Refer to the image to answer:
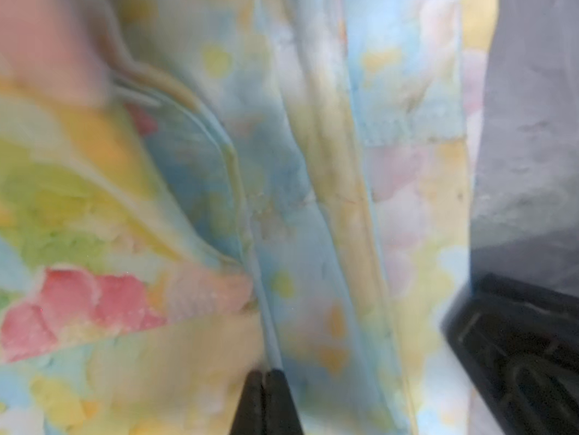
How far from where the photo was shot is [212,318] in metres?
0.104

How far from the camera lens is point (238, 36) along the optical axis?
81 millimetres

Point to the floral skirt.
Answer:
(40, 200)

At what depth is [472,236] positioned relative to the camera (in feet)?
0.338

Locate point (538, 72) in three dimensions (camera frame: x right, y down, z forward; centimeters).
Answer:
(6.1, -3.3, 9.1)

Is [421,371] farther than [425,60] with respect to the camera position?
Yes

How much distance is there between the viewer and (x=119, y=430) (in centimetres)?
11.1

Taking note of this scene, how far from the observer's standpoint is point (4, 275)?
0.096 meters

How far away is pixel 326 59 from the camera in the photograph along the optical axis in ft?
0.274

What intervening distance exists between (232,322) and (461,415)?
7.2 centimetres

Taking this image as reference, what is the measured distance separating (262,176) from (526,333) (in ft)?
0.225

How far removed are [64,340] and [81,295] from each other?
0.54 inches

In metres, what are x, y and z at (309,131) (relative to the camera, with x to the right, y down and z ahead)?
(0.005, -0.021, 0.091)

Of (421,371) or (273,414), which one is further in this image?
(421,371)

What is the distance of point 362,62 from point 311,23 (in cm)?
1.5

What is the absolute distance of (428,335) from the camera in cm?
10.7

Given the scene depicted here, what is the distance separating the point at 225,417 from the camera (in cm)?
10.9
